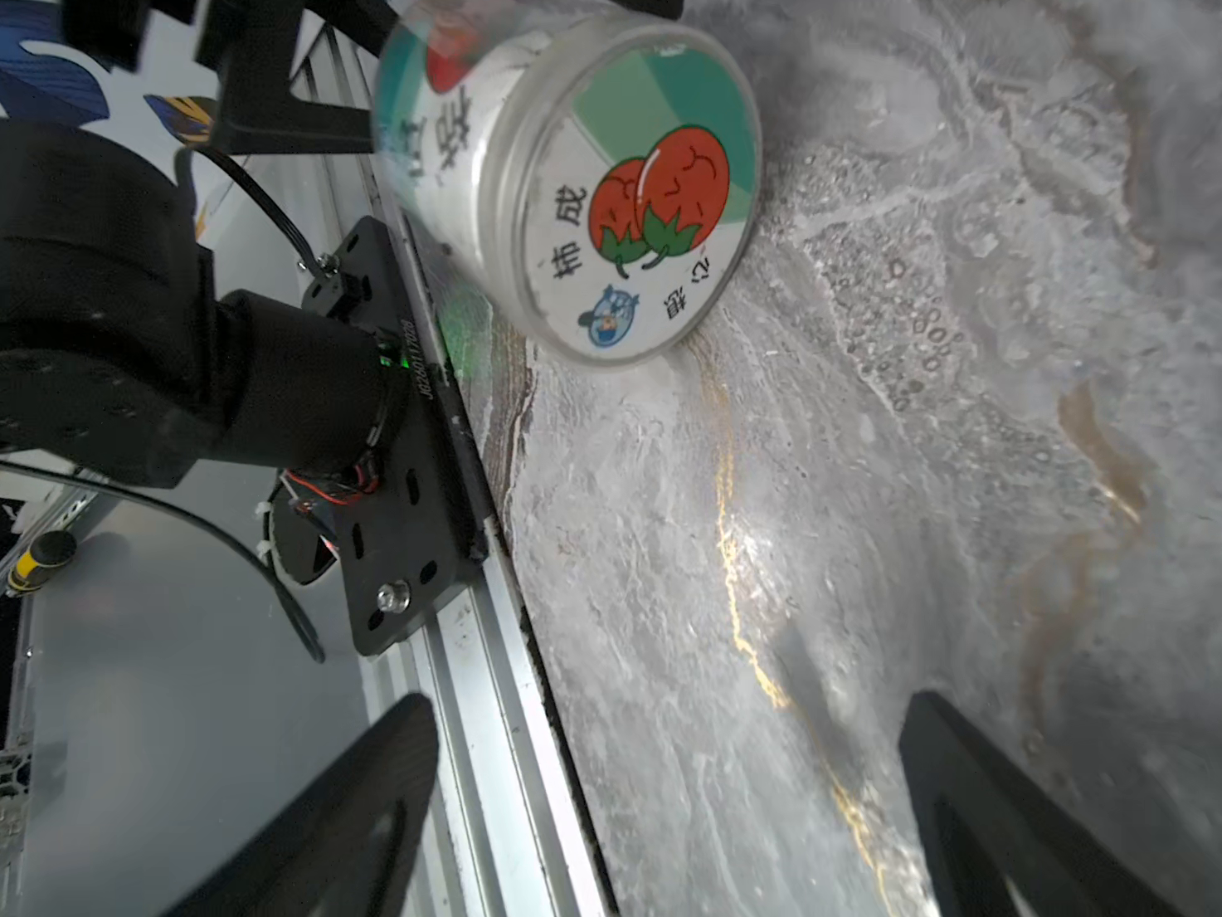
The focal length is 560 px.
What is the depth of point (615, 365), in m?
0.157
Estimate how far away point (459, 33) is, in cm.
13.0
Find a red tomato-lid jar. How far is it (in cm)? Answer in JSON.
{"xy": [564, 118], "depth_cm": 11.4}
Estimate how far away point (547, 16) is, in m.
0.125
